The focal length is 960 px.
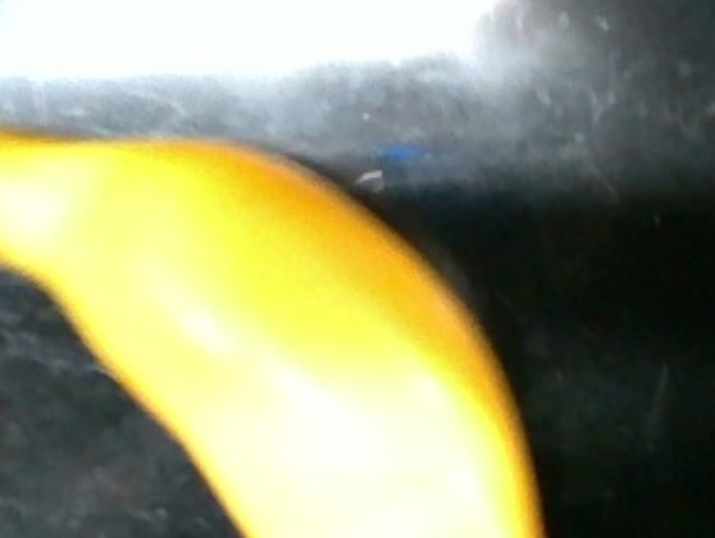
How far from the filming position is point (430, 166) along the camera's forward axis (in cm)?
14.7

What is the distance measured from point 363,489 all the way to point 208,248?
1.25 inches

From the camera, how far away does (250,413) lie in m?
0.108

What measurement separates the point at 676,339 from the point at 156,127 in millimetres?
87

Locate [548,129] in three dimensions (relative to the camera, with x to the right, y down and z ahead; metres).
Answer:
(0.030, -0.021, 0.145)

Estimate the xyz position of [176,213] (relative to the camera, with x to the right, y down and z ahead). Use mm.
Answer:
(-20, -6, 111)

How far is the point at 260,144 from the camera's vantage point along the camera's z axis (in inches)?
5.84

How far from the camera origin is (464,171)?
0.480 ft

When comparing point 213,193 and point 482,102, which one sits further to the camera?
point 482,102

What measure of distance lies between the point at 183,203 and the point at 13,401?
0.210 ft

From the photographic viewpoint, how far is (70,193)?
0.385 feet

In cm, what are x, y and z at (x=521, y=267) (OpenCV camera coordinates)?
(2.6, 0.0, 14.8)

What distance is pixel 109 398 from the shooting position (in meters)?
0.157

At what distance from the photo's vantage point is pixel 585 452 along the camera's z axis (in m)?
0.152

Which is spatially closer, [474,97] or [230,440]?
[230,440]

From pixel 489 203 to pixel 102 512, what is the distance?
0.258ft

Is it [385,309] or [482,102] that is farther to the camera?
[482,102]

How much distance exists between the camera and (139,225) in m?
0.111

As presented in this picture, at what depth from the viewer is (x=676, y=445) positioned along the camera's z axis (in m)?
0.150

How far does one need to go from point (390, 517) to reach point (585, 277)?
2.26 inches

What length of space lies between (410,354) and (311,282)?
0.045ft
